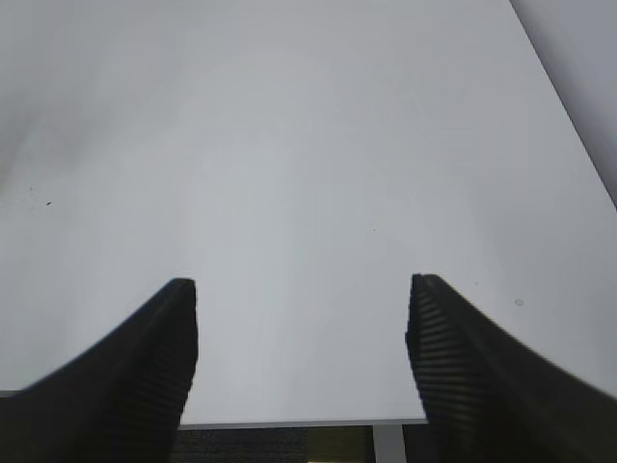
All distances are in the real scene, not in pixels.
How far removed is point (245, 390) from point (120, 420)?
273mm

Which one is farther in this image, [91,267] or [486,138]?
[486,138]

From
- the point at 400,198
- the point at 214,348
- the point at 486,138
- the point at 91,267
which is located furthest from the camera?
the point at 486,138

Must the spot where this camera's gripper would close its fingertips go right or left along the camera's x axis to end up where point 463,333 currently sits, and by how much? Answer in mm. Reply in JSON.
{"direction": "right", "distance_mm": 30}

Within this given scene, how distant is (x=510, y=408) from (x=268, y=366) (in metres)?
0.289

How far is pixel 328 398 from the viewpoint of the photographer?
0.328 metres

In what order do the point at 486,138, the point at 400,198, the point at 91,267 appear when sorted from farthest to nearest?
1. the point at 486,138
2. the point at 400,198
3. the point at 91,267

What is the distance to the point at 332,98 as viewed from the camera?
20.01 inches

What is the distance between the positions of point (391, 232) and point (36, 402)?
357 millimetres

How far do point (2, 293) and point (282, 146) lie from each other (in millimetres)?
265

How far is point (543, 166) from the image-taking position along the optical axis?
456mm

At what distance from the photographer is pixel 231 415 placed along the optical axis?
32.0 centimetres

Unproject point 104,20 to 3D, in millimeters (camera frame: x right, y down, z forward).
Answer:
(-251, -236, 582)

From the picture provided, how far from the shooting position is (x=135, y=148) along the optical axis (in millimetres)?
461

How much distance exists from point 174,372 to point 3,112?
1.631 ft

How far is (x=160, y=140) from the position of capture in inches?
18.40

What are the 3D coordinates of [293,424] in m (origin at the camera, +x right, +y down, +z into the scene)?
(-0.012, 0.142, 0.321)

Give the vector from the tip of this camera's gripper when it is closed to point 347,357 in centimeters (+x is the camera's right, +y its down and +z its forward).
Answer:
(2.8, 7.9, 22.3)

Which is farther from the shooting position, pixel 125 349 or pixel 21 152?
pixel 21 152

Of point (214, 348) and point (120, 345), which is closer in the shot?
point (120, 345)

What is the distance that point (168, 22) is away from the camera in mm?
582

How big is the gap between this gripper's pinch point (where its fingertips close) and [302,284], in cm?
25.9

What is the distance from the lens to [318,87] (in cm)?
51.9

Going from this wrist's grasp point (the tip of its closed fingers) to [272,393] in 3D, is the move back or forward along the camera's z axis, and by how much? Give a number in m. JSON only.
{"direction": "forward", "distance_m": 0.208}

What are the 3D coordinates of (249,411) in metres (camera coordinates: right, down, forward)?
(-0.042, 0.134, 0.322)

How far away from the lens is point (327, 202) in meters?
0.427

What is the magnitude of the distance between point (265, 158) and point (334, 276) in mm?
142
